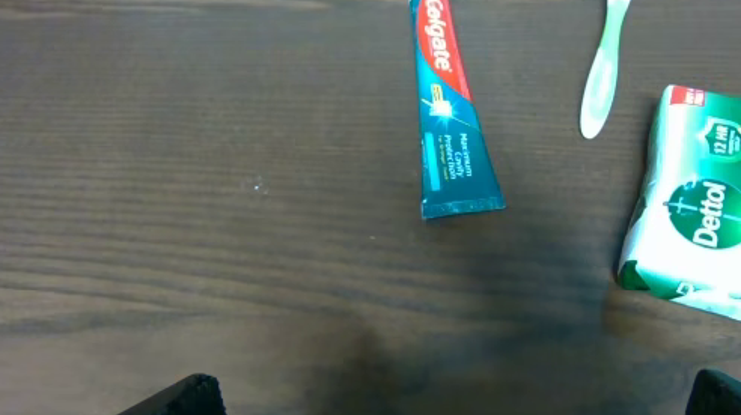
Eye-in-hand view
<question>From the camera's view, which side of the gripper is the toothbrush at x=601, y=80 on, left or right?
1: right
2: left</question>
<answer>1: right</answer>
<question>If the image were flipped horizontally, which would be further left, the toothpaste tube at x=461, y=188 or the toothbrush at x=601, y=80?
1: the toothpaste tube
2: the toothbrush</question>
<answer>2: the toothbrush</answer>
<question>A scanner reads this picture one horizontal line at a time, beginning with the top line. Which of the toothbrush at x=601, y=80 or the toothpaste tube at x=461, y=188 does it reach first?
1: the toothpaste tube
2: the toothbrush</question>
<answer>2: the toothbrush</answer>
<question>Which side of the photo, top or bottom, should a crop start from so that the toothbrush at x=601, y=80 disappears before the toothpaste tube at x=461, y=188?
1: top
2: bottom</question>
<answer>1: top</answer>
